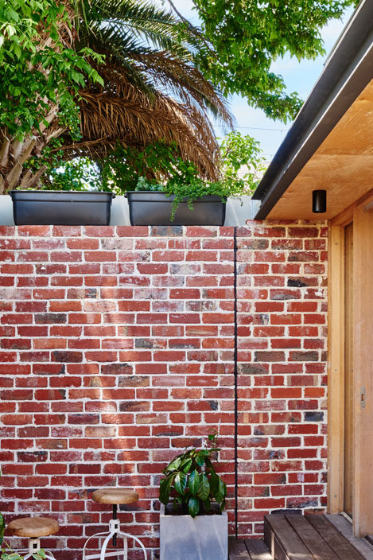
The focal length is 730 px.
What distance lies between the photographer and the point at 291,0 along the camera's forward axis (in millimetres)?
8458

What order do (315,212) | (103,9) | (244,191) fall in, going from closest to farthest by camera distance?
(315,212), (244,191), (103,9)

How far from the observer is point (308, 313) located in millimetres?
5021

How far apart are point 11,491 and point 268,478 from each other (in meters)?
1.72

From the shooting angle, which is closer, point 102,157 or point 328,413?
point 328,413

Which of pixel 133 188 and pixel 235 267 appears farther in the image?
pixel 133 188

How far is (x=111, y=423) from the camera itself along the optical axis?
4.88 metres

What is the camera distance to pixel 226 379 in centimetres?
496

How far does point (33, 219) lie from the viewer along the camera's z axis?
4.96 meters

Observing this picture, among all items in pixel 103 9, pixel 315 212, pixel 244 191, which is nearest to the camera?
pixel 315 212

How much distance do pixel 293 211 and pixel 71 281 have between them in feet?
5.08

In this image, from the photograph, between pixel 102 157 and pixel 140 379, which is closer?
pixel 140 379

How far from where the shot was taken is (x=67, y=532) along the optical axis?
190 inches

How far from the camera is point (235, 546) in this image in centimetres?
473

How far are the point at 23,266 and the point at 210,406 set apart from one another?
1.57 m

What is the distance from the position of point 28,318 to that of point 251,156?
2883 mm

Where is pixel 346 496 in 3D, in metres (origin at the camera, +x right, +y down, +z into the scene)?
(1.08, 1.46, 4.88)

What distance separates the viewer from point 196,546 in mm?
4403

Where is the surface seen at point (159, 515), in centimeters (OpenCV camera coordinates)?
(-18, 153, 476)

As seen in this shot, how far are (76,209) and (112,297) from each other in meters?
0.64

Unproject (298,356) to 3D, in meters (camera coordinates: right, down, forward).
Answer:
(0.77, 0.53, 5.00)

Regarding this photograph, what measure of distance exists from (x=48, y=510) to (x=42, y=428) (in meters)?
0.54

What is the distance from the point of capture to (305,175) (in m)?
3.71
